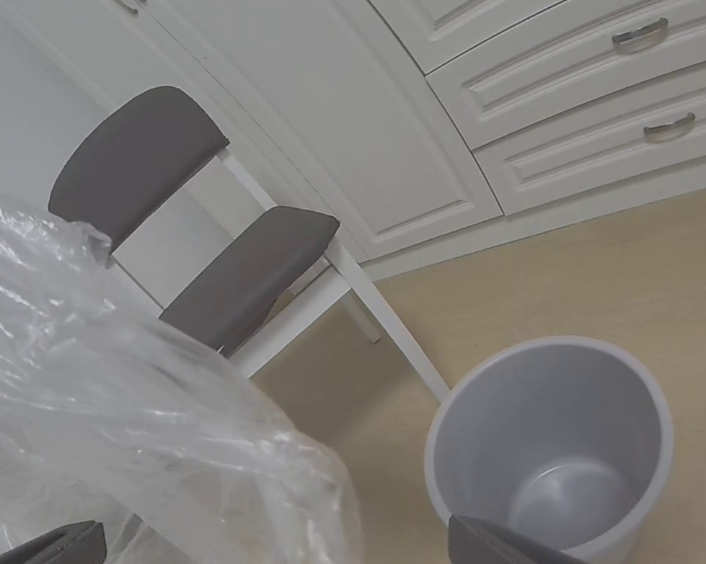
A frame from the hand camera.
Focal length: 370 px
The camera's distance to the surface at (190,220) comes out to 132.9 centimeters.
Along the camera's viewing axis, the surface at (263,133) is 92.1 centimeters out.
Of the surface at (345,407) and the surface at (386,439), the one farther from the camera is the surface at (345,407).
Along the camera's viewing axis, the surface at (364,498) is 62.3 centimeters out.
Between the surface at (364,498) and the surface at (263,133), the distance is 86.8 centimeters.
The Euclidean distance from the surface at (345,408) to the surface at (190,220) measures 93.7 centimeters.
As the crow flies, the surface at (345,407) to the surface at (386,439) is 16.7 centimeters.
The surface at (345,408) is at a depth of 84.1 centimeters.
